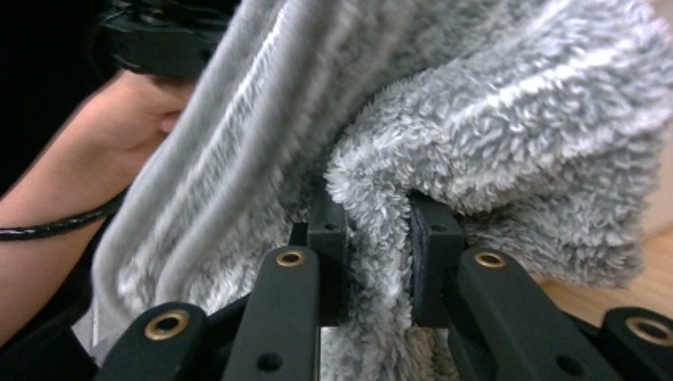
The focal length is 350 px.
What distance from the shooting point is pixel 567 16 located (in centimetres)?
7.5

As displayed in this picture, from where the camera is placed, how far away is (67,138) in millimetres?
263

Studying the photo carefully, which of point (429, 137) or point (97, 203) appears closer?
point (429, 137)

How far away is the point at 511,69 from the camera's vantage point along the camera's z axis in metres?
0.078

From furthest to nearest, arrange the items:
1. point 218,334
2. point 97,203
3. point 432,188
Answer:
1. point 97,203
2. point 432,188
3. point 218,334

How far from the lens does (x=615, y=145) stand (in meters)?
0.074

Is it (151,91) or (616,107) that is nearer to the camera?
(616,107)

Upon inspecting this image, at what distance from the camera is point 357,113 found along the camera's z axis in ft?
0.309

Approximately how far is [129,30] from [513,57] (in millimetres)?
223

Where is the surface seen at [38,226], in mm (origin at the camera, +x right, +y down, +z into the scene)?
(-245, 30, 282)

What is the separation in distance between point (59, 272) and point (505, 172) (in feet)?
1.249

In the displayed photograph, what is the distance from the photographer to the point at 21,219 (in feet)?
0.909

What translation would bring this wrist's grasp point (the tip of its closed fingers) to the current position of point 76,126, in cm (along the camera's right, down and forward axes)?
(-20.5, -5.5, 14.7)

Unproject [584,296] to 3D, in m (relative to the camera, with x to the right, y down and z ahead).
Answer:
(0.131, 0.056, 0.180)

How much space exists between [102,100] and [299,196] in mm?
227

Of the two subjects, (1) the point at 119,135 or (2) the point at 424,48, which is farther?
(1) the point at 119,135

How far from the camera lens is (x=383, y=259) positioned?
81 mm

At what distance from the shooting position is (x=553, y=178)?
0.081m

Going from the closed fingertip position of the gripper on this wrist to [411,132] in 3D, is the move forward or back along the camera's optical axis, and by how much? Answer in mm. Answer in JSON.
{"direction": "back", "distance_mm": 30}

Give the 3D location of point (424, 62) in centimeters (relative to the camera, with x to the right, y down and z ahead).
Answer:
(2.3, -3.3, 8.9)

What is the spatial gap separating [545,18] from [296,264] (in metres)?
0.078

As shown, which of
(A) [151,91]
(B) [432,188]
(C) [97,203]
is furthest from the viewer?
(C) [97,203]

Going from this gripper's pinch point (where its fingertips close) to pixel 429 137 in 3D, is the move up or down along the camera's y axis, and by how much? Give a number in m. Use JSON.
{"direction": "up", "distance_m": 0.019}

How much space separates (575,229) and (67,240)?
0.366 metres

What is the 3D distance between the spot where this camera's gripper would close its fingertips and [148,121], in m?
0.211

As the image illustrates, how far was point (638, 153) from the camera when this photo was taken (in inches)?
2.92

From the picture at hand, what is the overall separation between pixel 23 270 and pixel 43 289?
31 millimetres
